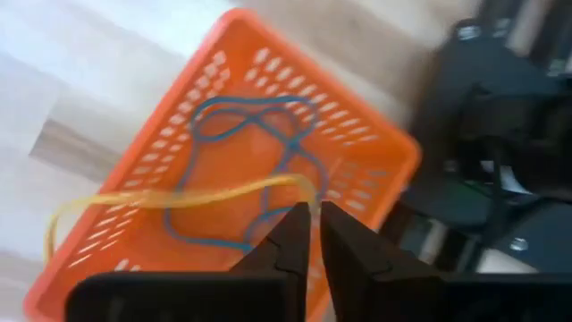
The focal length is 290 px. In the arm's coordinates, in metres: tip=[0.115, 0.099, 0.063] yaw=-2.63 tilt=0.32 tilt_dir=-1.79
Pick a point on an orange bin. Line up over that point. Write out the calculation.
Orange bin: at (245, 63)
Going straight down, the gripper lands at: (277, 177)
Offset right in the image ≈ -0.021 m
Offset up in the image ≈ 0.065 m
Image right, in the arm's axes = (cos(yaw), sin(yaw)) = (cos(-2.63), sin(-2.63)) = (-0.872, -0.490)
Image up, in the arm's axes = (-sin(yaw), cos(yaw)) = (0.490, -0.872)
Move = offset right × image right + offset up × image up = -0.021 × (-0.872, -0.490) + 0.065 × (0.490, -0.872) = (0.050, -0.046) m
New position = tip + move = (0.115, 0.099) + (0.050, -0.046) = (0.165, 0.053) m
Length of the move = √(0.050² + (-0.046)²) = 0.068 m
Lined up to begin with (within 0.02 m)? 0.068 ≥ 0.02, so no
